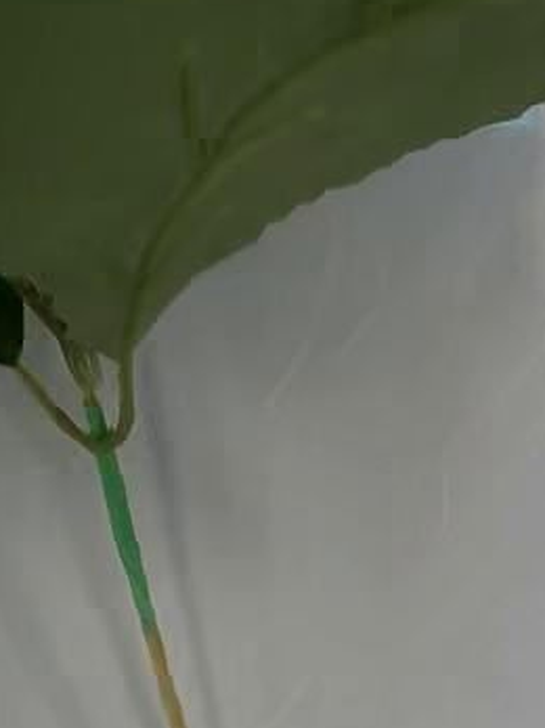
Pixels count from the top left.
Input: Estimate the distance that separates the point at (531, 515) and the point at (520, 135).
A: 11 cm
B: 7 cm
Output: B
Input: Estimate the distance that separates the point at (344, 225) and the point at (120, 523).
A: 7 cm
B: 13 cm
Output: A
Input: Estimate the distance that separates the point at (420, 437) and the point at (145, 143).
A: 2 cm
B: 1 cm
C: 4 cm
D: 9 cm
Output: D
